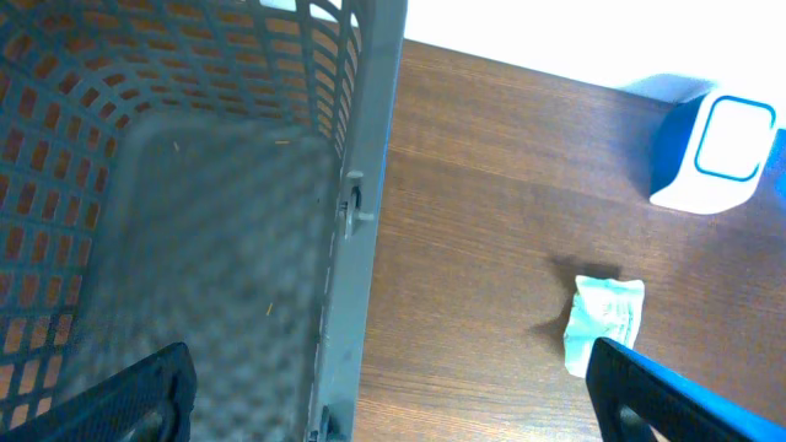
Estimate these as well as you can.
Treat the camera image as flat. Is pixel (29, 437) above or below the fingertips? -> Below.
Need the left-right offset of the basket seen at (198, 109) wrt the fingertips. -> Left by 8.5 in.
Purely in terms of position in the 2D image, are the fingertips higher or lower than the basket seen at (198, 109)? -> Lower.
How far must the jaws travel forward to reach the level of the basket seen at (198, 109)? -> Approx. 14.7 in.
